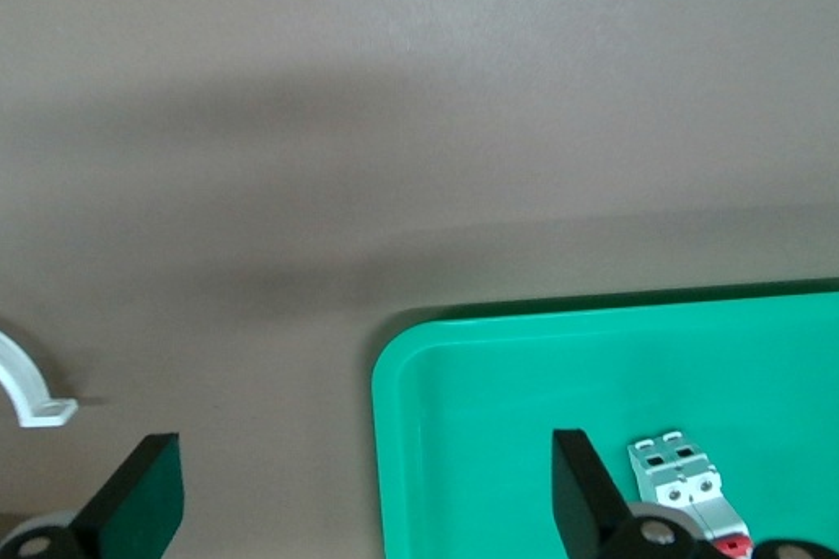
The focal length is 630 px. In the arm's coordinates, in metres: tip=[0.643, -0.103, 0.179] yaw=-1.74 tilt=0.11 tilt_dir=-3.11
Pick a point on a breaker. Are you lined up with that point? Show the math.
Breaker: at (689, 484)
Going straight down, the gripper lands at: (376, 249)
Error right in the picture ≈ 0.165 m
Error up in the picture ≈ -0.125 m
Picture right, in the arm's axes = (cos(yaw), sin(yaw)) = (cos(-1.74), sin(-1.74)) = (-0.168, -0.986)
Picture up, in the arm's axes = (-sin(yaw), cos(yaw)) = (0.986, -0.168)
Move = error right × picture right + error up × picture up = 0.165 × (-0.168, -0.986) + (-0.125) × (0.986, -0.168) = (-0.151, -0.142) m
New position = tip + move = (0.643, -0.103) + (-0.151, -0.142) = (0.492, -0.245) m
Distance to move = √((-0.151)² + (-0.142)²) = 0.207 m
Lined up (within 0.02 m)? 0.207 ≥ 0.02, so no
